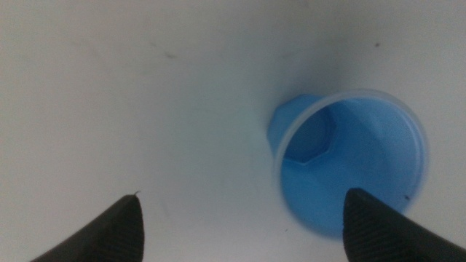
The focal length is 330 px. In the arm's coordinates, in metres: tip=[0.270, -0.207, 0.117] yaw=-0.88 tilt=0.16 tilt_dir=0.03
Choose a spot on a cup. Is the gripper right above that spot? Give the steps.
Cup: pixel (349, 164)
Going straight down, the gripper lands at: (225, 137)
Offset right in the picture ≈ 0.076 m
Offset up in the picture ≈ -0.018 m
Picture right, in the arm's axes = (cos(yaw), sin(yaw)) = (cos(-0.88), sin(-0.88)) = (0.637, -0.771)
Picture up, in the arm's axes = (-sin(yaw), cos(yaw)) = (0.771, 0.637)
Move = offset right * picture right + offset up * picture up = 0.076 * (0.637, -0.771) + (-0.018) * (0.771, 0.637) = (0.035, -0.070) m
Target = tip + move = (0.270, -0.207) + (0.035, -0.070) = (0.305, -0.277) m
Distance to move = sqrt(0.035^2 + (-0.070)^2) = 0.078 m
Lined up (within 0.02 m)? 0.078 >= 0.02, so no
